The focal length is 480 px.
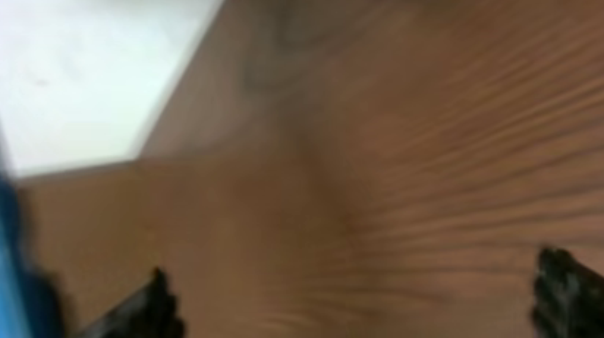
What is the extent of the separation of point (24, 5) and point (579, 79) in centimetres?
45.4

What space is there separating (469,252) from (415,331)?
88mm

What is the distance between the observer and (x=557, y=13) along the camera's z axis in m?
0.22

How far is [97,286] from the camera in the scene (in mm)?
874

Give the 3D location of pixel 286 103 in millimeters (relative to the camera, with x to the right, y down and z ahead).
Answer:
(-13, -61, 439)

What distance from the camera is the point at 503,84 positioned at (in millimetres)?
248

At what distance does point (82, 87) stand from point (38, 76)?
59mm

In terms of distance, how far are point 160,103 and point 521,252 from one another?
0.59 meters

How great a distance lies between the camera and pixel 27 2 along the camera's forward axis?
433 millimetres

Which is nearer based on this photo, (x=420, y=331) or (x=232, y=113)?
(x=420, y=331)

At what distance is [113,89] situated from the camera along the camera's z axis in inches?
25.47

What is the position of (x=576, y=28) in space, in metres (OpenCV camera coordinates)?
(0.130, -0.066, 0.210)

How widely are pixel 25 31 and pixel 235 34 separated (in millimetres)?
200

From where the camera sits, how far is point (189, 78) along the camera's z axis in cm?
62.9

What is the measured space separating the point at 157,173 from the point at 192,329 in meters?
0.26

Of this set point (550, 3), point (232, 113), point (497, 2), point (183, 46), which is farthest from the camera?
point (183, 46)

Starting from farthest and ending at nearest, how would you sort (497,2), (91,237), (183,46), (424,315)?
(91,237)
(183,46)
(424,315)
(497,2)

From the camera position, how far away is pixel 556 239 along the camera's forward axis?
24.0 cm

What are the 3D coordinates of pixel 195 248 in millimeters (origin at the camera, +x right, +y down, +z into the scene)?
(-151, 113, 712)

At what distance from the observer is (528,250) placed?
255 millimetres

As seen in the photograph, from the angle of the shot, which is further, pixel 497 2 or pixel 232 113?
pixel 232 113

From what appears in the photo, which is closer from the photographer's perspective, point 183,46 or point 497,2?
point 497,2

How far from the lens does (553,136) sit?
230 millimetres
